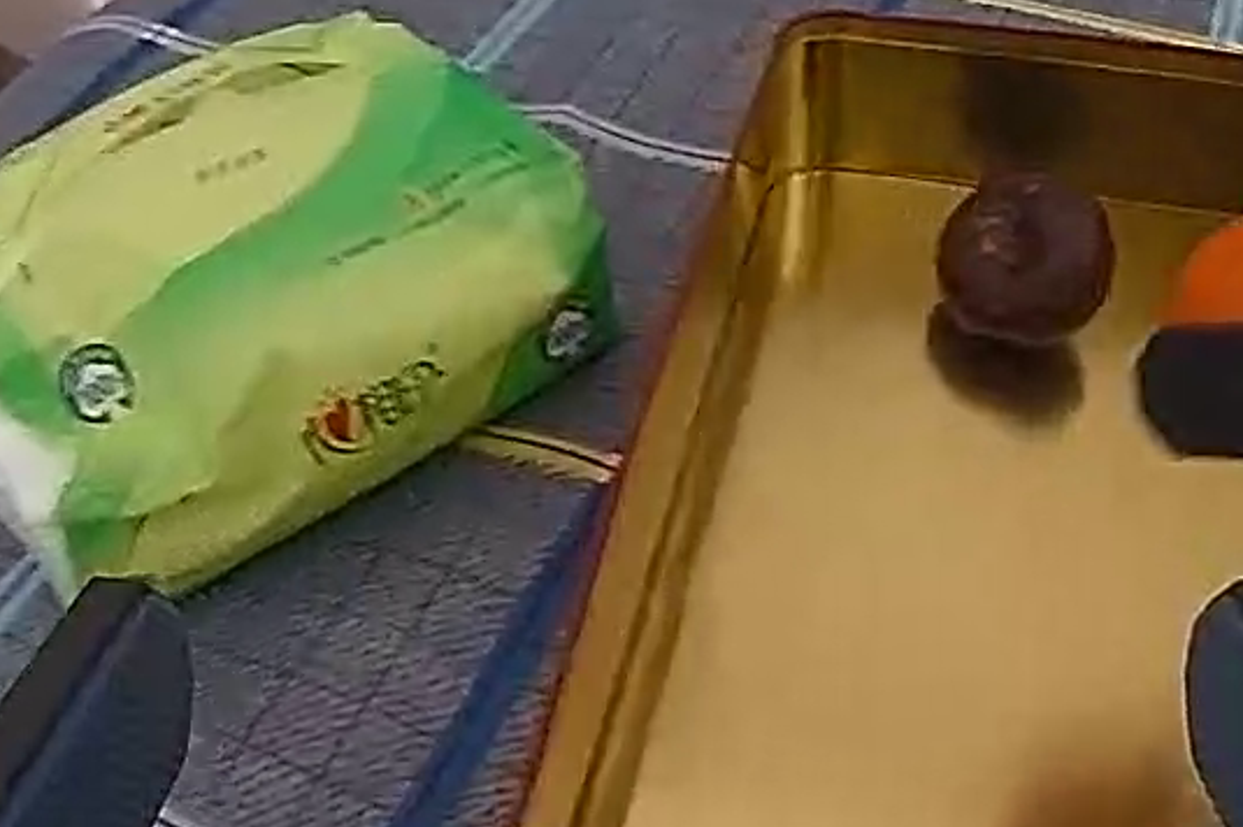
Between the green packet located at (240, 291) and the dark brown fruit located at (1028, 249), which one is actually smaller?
dark brown fruit

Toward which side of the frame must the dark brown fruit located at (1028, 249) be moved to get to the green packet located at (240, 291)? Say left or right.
left

